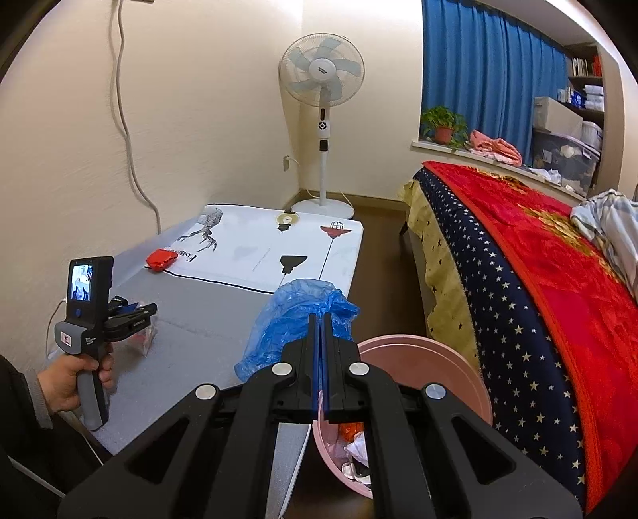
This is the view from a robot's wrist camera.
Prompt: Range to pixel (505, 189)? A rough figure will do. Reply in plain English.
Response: The camera is 27 inches from pixel (505, 189).

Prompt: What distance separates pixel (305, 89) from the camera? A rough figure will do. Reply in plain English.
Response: 42 inches, roughly.

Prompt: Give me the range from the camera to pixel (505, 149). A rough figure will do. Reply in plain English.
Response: 47 inches.

